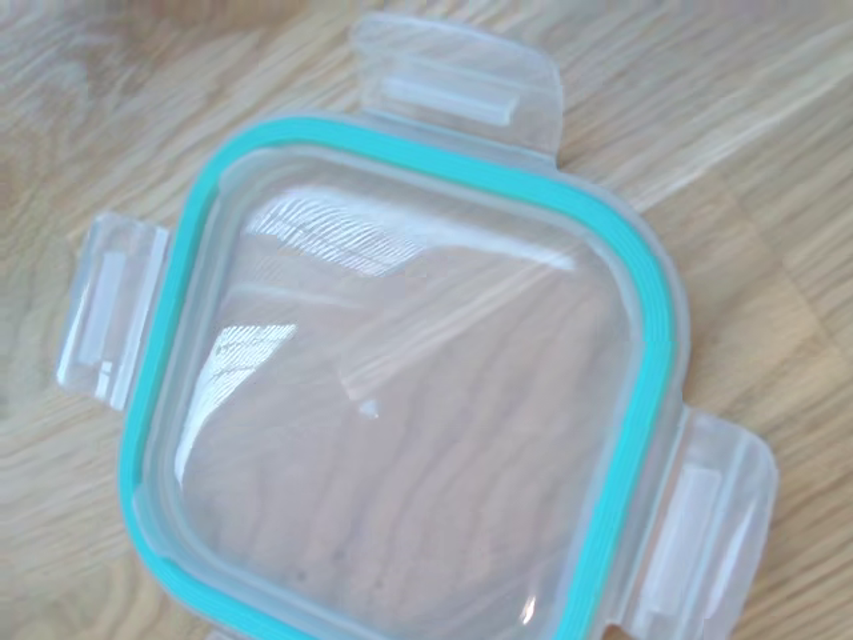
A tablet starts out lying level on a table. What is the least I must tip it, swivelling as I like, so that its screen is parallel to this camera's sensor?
19°

